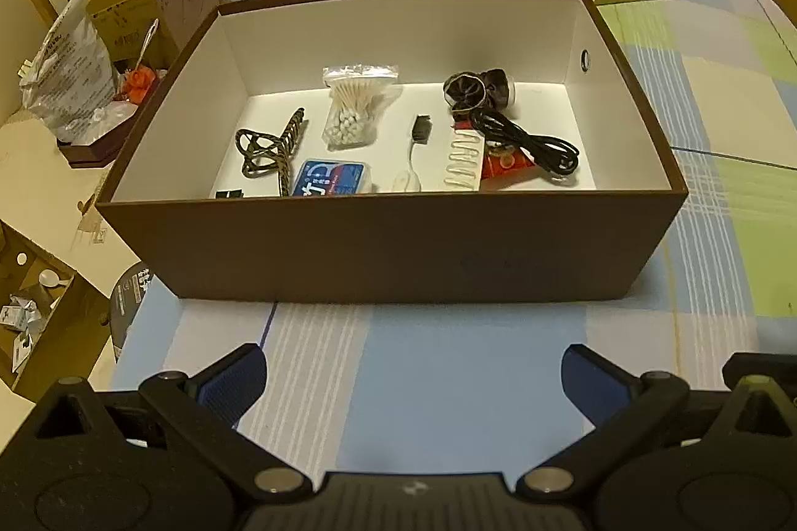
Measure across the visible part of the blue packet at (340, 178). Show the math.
True size ~ 5.6 cm
Edges: (297, 178), (367, 178)
Apparent size = 367 - 297 = 70 px
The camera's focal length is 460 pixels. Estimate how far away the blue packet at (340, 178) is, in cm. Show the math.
Depth = focal length * true size / apparent size = 460 * 5.6 / 70 = 36.8 cm
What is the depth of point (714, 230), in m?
0.33
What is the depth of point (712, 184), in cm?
36.1
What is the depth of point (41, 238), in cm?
75.9
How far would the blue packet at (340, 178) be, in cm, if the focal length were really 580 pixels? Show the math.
Depth = focal length * true size / apparent size = 580 * 5.6 / 70 = 46.4 cm
